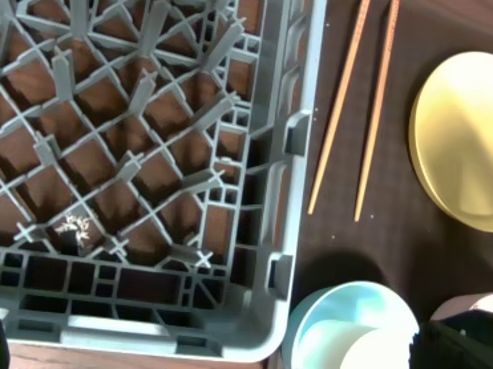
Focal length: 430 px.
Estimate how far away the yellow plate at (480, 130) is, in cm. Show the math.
Real size ≈ 18.1 cm
Edge pixels: (482, 53), (482, 228)
Size in pixels = 228 - 53 = 175 px
Depth = focal length × real size / size in pixels = 430 × 18.1 / 175 = 44.5 cm
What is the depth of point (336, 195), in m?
0.400
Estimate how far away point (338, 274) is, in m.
0.395
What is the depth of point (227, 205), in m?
0.359
